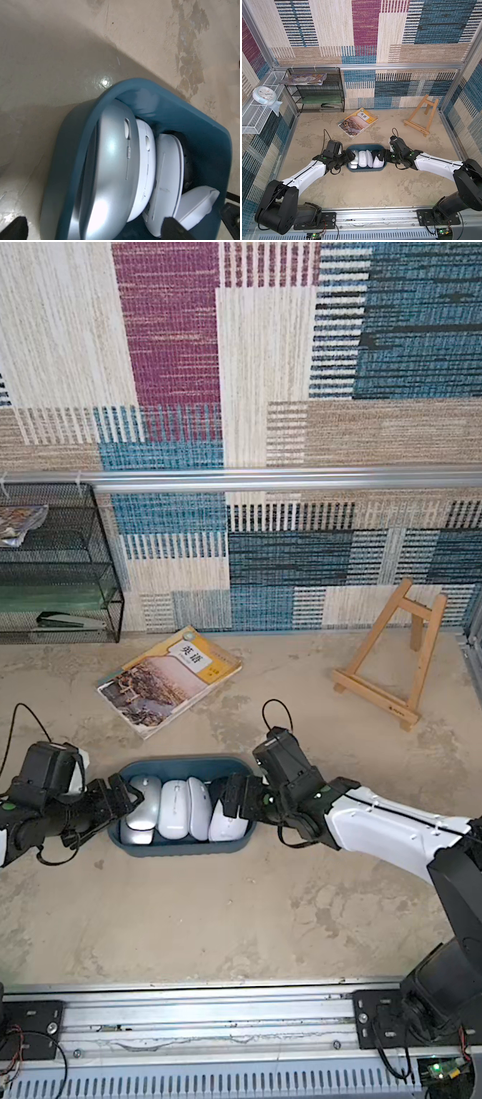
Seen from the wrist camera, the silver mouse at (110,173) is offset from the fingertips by 0.9 cm right.
